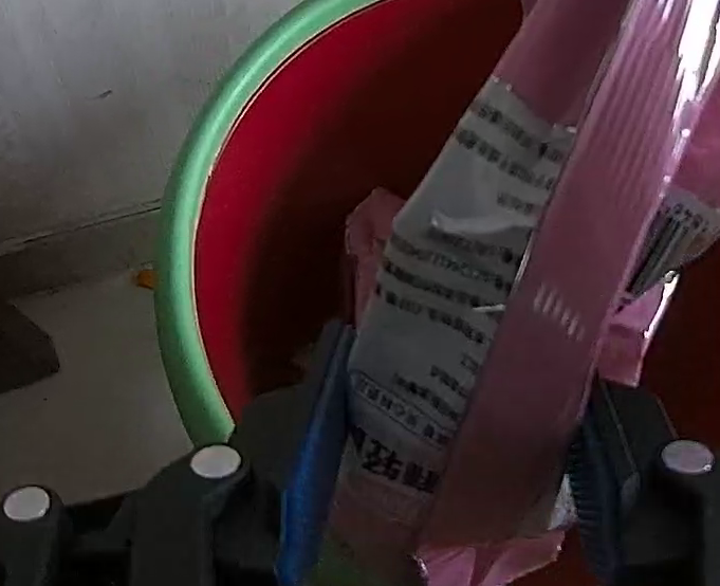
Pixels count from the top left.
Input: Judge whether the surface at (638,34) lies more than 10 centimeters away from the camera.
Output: nope
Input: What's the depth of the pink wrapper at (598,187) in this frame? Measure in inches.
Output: It's roughly 3.1 inches from the lens.
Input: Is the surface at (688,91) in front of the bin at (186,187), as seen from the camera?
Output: yep
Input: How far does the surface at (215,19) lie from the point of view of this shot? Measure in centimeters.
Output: Somewhere near 41.3 centimeters.
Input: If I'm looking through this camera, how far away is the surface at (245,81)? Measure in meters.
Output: 0.206 meters, roughly.
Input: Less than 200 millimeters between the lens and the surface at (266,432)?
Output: yep
